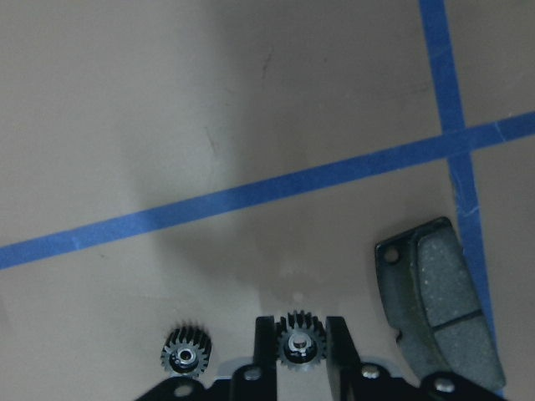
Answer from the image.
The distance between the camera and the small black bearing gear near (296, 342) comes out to 15 cm.
